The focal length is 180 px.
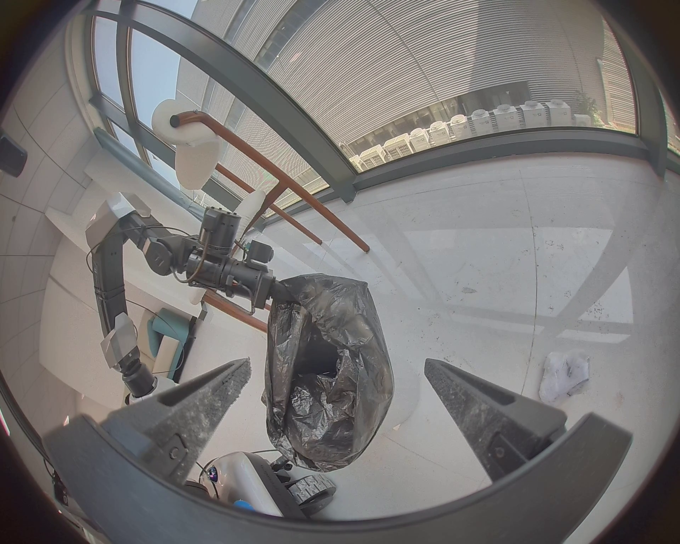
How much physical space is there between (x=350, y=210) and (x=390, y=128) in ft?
1.45

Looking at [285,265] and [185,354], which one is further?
[185,354]

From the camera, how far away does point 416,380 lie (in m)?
0.37

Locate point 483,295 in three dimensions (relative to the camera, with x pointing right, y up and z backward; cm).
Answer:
(33.9, -5.3, -36.0)

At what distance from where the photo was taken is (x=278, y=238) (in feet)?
4.84

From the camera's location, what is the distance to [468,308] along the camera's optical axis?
0.37m

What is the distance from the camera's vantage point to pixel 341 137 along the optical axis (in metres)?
0.79

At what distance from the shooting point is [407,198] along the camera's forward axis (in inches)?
27.22

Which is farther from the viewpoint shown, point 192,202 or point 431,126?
point 192,202

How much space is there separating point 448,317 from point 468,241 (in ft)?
0.73

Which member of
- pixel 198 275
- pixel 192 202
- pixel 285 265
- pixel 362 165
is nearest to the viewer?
pixel 198 275

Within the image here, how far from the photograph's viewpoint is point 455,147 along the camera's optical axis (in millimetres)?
554

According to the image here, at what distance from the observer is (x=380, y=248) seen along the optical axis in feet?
2.17

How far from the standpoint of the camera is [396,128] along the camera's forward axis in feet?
2.10

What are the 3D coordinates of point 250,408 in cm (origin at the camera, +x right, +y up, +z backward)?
(-40.9, -62.7, -67.9)

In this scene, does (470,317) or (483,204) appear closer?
(470,317)

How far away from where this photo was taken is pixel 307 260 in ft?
3.20

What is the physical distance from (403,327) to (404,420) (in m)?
0.23

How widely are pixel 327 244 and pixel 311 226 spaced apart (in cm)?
30.9

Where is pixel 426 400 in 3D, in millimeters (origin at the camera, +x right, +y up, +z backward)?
(196, -283, -334)

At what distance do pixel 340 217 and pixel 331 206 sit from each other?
0.20 metres

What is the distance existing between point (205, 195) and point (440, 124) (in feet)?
9.08

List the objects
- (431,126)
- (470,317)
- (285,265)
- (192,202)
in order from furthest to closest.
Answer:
(192,202), (285,265), (431,126), (470,317)
